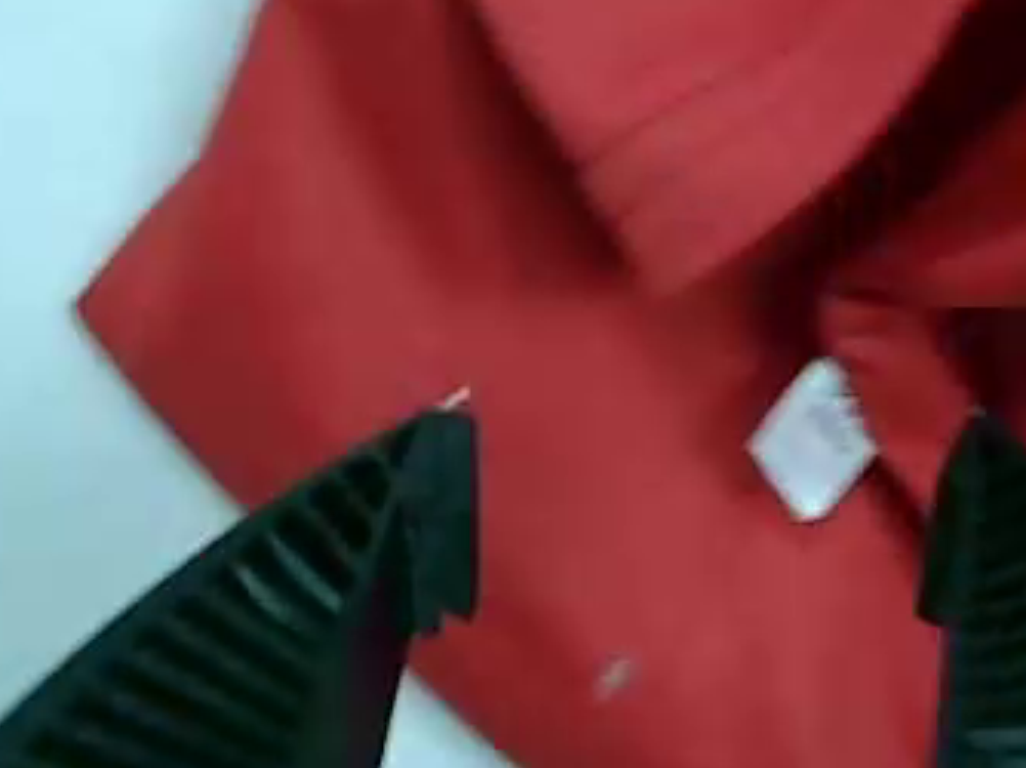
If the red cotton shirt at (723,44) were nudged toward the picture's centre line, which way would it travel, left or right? left
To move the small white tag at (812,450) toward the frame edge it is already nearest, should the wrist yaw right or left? left
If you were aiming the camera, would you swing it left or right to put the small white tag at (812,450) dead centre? right
